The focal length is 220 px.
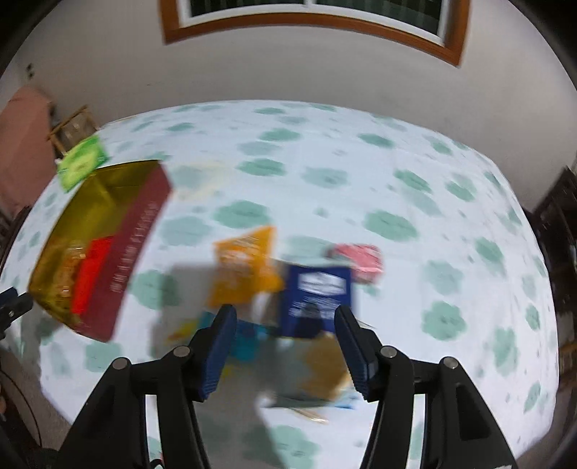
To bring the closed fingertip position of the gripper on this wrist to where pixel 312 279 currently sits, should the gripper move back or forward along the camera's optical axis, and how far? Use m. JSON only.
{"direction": "forward", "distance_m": 0.037}

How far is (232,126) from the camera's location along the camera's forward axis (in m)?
0.374

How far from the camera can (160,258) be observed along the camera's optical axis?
0.223 m

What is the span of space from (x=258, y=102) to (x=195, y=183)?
1.009ft

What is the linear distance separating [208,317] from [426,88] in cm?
129.3

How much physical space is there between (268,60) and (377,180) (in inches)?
38.76

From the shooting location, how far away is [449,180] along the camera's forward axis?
305 millimetres

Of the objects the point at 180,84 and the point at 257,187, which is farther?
the point at 180,84

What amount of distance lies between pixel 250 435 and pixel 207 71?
136.7 cm

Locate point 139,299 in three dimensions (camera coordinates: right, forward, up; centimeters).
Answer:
(-15.6, 19.6, -5.4)

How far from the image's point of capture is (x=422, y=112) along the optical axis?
83.9 centimetres

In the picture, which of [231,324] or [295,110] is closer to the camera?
[231,324]

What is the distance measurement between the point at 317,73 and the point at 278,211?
100.1cm

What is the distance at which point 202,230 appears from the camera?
0.795ft

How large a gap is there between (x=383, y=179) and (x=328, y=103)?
3.042 ft

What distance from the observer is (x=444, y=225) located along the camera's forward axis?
0.249m

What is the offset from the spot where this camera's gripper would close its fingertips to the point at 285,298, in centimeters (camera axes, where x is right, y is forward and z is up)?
(0.0, 3.0, 0.0)

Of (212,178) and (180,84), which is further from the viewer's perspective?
(180,84)

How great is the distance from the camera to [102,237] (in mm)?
240

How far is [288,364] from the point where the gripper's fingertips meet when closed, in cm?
3.9

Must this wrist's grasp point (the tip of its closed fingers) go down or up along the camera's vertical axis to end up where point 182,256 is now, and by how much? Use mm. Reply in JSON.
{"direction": "up", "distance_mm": 29}

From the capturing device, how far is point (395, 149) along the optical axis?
13.42 inches

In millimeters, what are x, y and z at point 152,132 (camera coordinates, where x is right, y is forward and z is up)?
(-307, 393, 271)

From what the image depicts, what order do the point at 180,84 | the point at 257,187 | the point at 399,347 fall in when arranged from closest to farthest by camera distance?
1. the point at 399,347
2. the point at 257,187
3. the point at 180,84

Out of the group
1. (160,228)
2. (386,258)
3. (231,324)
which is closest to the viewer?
(231,324)

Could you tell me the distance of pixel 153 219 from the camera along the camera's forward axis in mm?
243

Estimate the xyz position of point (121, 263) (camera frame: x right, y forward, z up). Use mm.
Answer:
(-173, 189, -15)
